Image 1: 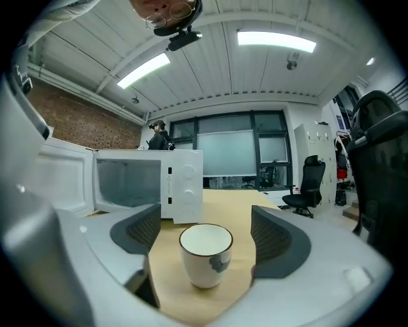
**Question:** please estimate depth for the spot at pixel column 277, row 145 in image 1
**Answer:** Around 2.17 metres.

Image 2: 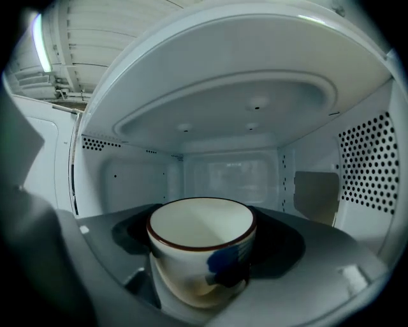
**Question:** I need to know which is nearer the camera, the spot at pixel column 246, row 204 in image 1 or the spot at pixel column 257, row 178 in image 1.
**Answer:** That's the spot at pixel column 246, row 204 in image 1.

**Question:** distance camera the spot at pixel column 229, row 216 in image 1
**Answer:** 0.35 metres, roughly.

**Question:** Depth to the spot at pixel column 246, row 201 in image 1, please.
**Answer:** Maybe 0.50 metres.

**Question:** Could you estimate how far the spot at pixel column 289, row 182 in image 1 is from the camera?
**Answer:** It's 1.98 metres away.

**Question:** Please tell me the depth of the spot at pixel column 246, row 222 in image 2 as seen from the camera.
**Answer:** The depth is 0.07 metres.

